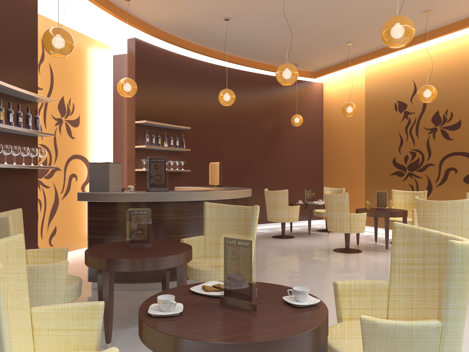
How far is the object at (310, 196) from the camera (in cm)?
897.4
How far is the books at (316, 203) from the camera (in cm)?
869.8
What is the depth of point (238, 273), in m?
1.853
